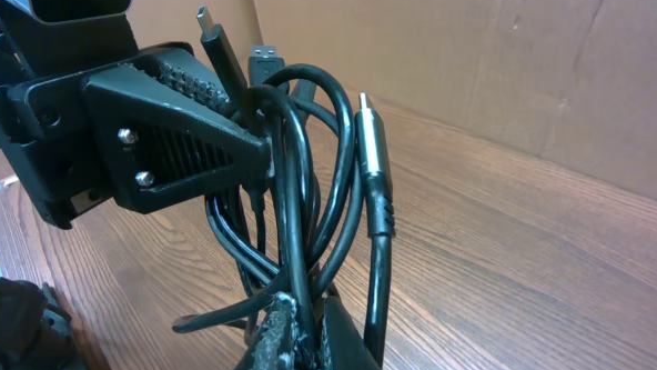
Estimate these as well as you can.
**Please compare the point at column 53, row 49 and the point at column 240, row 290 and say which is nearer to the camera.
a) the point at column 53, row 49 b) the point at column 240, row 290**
a) the point at column 53, row 49

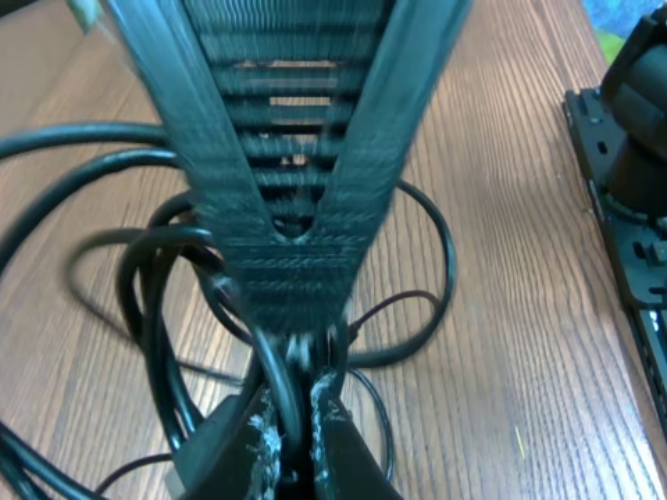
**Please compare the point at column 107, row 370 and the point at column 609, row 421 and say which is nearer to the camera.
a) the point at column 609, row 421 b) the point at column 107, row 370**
a) the point at column 609, row 421

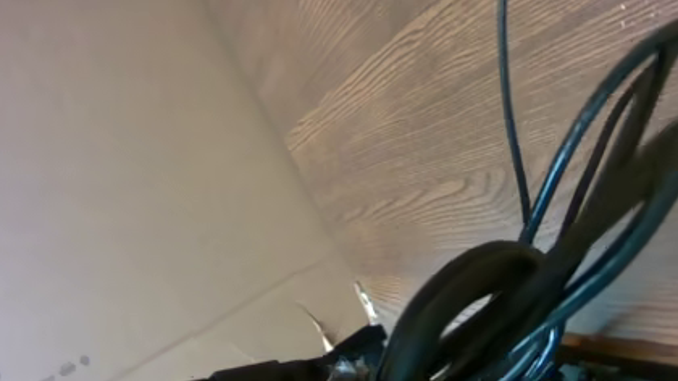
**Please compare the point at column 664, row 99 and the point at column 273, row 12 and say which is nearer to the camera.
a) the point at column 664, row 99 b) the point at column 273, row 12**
a) the point at column 664, row 99

